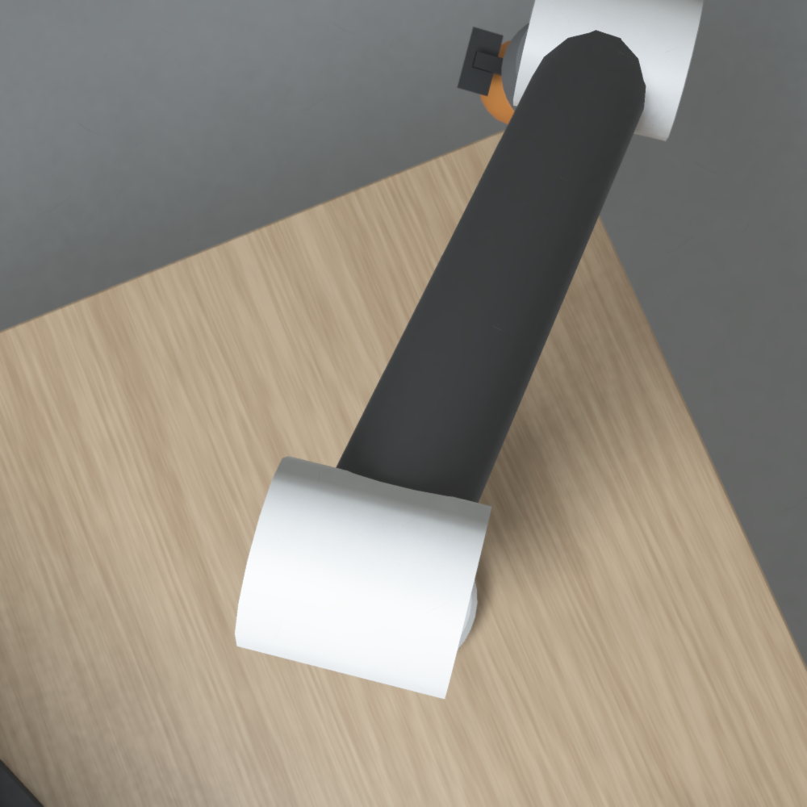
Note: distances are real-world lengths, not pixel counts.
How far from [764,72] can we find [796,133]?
0.296 ft

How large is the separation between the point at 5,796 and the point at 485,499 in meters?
0.398

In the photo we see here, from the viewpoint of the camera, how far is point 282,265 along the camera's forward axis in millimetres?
1302

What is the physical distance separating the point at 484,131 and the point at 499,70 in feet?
3.613

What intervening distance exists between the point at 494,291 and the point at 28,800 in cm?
61.3

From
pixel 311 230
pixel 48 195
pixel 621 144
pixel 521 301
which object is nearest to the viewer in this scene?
pixel 521 301

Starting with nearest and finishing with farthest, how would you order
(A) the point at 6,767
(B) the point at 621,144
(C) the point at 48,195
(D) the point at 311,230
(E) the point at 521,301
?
(E) the point at 521,301
(B) the point at 621,144
(A) the point at 6,767
(D) the point at 311,230
(C) the point at 48,195

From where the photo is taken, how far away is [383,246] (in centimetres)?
130.4

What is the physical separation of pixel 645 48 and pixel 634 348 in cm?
38.8

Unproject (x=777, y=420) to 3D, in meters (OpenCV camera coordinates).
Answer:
(0.458, 0.020, 2.130)

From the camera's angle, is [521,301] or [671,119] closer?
[521,301]

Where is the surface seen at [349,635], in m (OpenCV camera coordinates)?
(-0.021, 0.092, 0.689)

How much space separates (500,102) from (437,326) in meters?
0.429

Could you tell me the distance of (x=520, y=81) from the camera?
951 mm

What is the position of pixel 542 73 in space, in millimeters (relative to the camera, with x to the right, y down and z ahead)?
(74, -175, 922)

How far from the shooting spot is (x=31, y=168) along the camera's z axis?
2204 millimetres

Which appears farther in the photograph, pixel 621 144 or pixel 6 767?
pixel 6 767

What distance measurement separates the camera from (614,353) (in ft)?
4.220

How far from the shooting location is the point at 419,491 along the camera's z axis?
28.27 inches

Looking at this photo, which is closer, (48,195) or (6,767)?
(6,767)

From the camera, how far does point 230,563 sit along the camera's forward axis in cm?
125.8

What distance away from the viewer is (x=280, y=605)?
27.10 inches

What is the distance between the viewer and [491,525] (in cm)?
126.1
